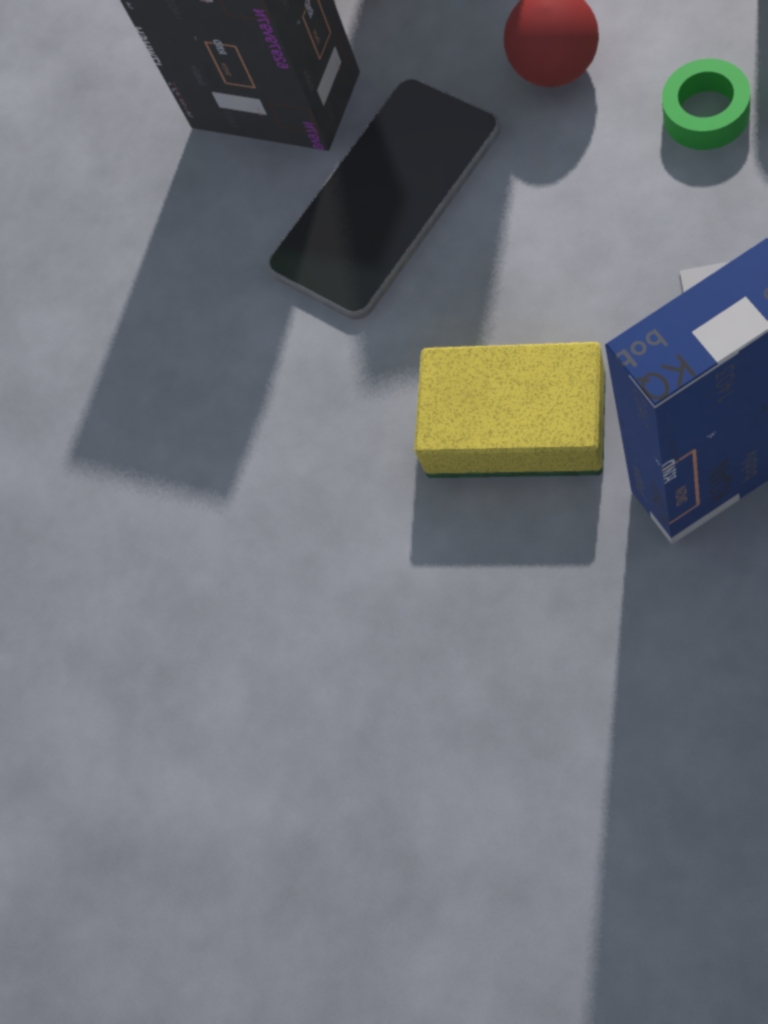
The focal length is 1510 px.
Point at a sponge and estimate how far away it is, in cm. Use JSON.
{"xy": [511, 411], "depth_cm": 81.0}
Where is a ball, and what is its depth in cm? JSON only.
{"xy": [551, 40], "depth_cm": 87.6}
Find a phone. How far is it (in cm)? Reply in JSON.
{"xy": [384, 198], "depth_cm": 91.1}
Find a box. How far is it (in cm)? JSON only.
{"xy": [697, 396], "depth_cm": 66.1}
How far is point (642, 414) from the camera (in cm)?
67.6
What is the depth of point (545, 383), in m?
0.812
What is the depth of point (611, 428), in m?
0.833
